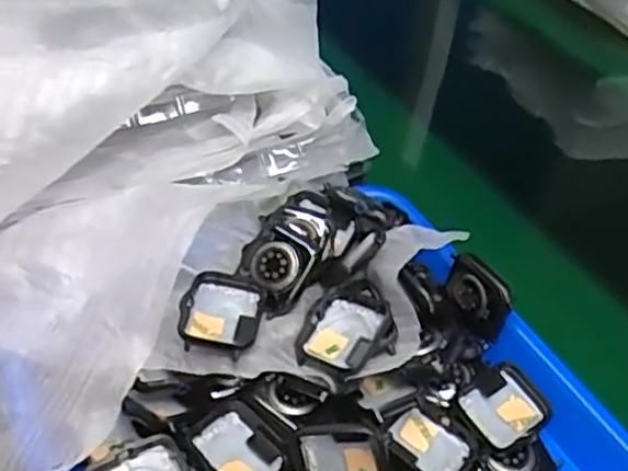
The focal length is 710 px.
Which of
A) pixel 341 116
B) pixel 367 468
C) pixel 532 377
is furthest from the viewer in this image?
pixel 341 116

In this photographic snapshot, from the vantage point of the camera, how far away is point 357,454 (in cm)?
32.5

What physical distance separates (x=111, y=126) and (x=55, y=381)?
126mm

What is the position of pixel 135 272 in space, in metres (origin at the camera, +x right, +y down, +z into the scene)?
(-0.084, 0.017, 0.338)

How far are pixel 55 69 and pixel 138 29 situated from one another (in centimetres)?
4.9

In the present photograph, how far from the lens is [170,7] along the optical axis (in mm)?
380

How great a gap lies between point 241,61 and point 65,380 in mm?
188

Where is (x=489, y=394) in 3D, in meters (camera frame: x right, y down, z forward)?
(0.088, 0.080, 0.356)

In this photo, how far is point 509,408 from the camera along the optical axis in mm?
354

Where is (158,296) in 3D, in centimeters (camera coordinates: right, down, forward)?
(-7.1, 2.8, 32.9)

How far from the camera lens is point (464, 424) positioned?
1.125ft

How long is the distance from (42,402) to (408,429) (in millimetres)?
171

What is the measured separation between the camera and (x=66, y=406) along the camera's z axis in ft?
1.047

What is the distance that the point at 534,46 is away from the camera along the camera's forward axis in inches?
35.06

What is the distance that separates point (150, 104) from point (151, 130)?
23 millimetres

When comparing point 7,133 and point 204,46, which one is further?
point 204,46

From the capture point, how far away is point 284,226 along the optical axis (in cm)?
38.3

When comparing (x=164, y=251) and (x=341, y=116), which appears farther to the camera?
(x=341, y=116)

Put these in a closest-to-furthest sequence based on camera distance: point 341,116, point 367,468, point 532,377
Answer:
point 367,468 → point 532,377 → point 341,116

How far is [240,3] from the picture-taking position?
0.387m

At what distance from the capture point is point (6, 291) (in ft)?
1.151

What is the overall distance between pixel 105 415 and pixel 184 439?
0.118ft
